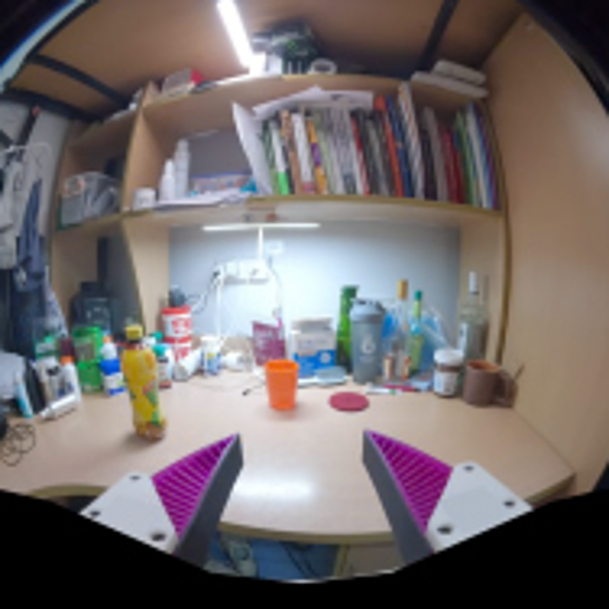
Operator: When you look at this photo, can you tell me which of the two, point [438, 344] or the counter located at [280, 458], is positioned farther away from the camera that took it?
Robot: Point [438, 344]
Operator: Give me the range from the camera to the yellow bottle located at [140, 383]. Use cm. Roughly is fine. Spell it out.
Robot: Forty-one centimetres
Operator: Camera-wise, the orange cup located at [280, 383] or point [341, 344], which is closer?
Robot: The orange cup located at [280, 383]
